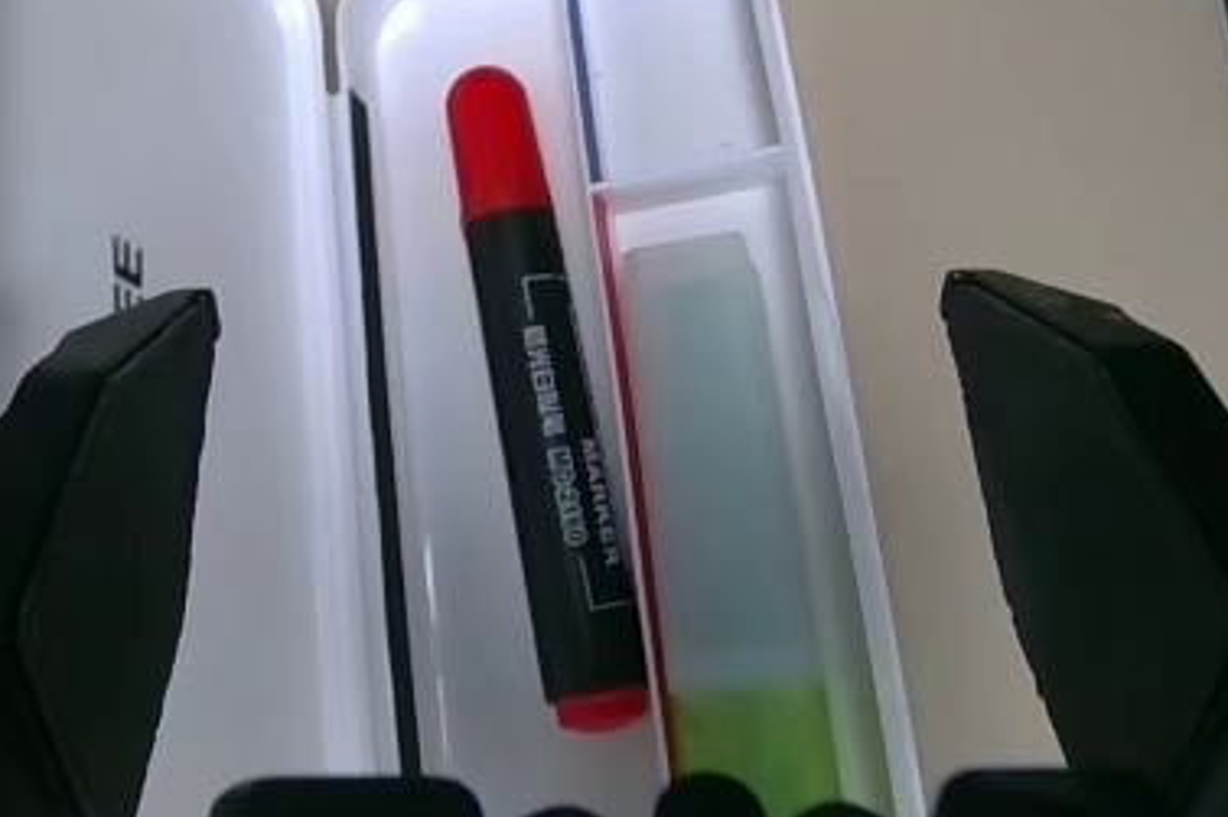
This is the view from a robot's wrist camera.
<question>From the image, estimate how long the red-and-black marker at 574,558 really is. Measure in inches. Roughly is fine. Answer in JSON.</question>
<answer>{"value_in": 5}</answer>
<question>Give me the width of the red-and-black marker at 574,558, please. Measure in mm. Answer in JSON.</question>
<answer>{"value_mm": 16}</answer>
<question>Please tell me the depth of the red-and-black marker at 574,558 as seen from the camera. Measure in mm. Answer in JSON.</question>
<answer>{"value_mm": 218}</answer>
